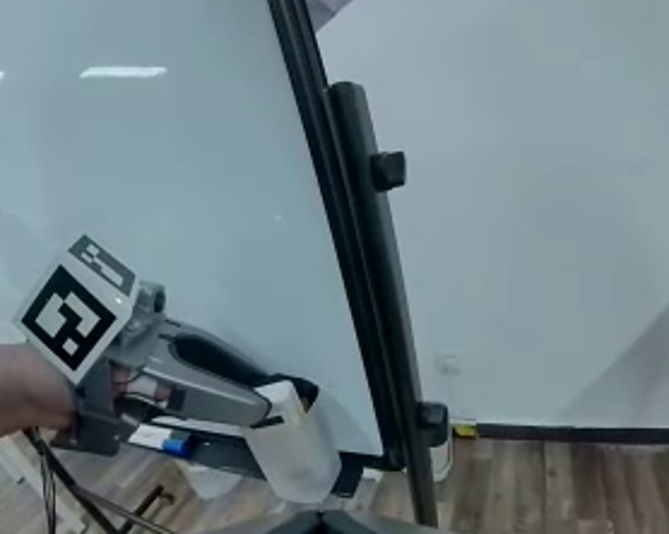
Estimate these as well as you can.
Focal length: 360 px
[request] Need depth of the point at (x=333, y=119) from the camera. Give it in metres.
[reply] ~0.226 m
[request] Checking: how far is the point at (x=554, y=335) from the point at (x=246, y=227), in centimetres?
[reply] ~116.5 cm
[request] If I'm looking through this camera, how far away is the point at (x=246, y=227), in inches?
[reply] ~11.4 in
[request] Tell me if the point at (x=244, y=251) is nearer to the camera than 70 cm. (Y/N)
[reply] Y
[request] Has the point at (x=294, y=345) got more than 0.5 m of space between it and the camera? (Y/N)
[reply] N
